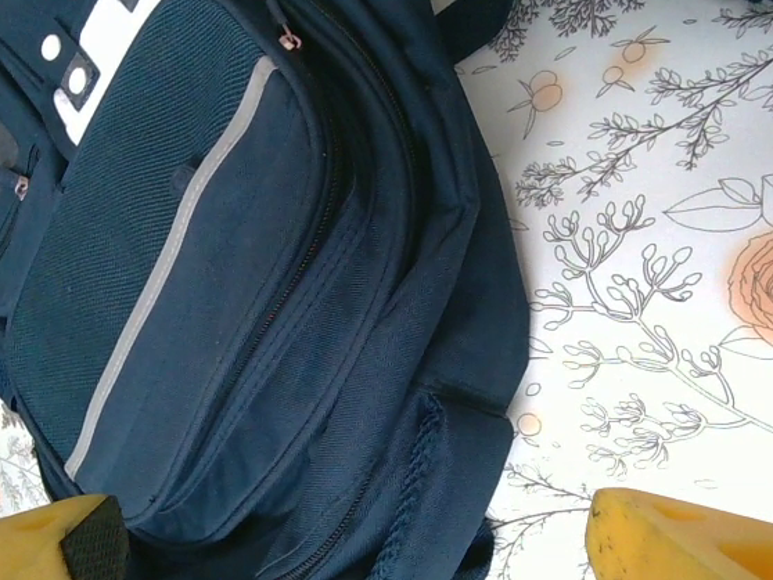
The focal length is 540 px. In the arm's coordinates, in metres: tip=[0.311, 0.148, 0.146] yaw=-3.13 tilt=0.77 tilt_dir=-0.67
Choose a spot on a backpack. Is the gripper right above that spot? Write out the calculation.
Backpack: at (212, 201)
Spot straight below the gripper: (564, 408)
Error right in the picture ≈ -0.109 m
Error up in the picture ≈ 0.079 m
Picture right, in the arm's axes = (cos(yaw), sin(yaw)) = (cos(-3.13), sin(-3.13)) = (-1.000, -0.012)
Picture up, in the arm's axes = (-sin(yaw), cos(yaw)) = (0.012, -1.000)
Move = error right · picture right + error up · picture up = -0.109 · (-1.000, -0.012) + 0.079 · (0.012, -1.000) = (0.110, -0.078) m
Target = tip + move = (0.311, 0.148) + (0.110, -0.078) = (0.421, 0.070) m
Distance to move = √(0.110² + (-0.078)²) = 0.135 m
Lined up (within 0.02 m)? 0.135 ≥ 0.02, so no
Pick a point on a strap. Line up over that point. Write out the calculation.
Strap: at (471, 21)
Spot straight below the gripper: (564, 408)
Error right in the picture ≈ -0.030 m
Error up in the picture ≈ 0.150 m
Picture right, in the arm's axes = (cos(yaw), sin(yaw)) = (cos(-3.13), sin(-3.13)) = (-1.000, -0.012)
Picture up, in the arm's axes = (-sin(yaw), cos(yaw)) = (0.012, -1.000)
Move = error right · picture right + error up · picture up = -0.030 · (-1.000, -0.012) + 0.150 · (0.012, -1.000) = (0.032, -0.150) m
Target = tip + move = (0.311, 0.148) + (0.032, -0.150) = (0.343, -0.002) m
Distance to move = √(0.032² + (-0.150)²) = 0.153 m
Lined up already (within 0.02 m)? 0.153 ≥ 0.02, so no
